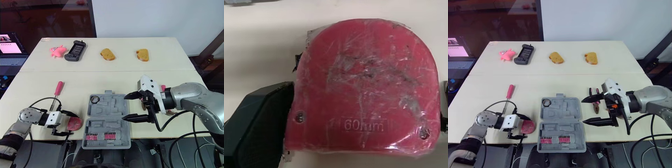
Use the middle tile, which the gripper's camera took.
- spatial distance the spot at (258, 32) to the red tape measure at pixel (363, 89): 0.066 m
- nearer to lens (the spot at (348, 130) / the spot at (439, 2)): the spot at (348, 130)
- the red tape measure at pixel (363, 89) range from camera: 0.081 m
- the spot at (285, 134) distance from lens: 0.083 m
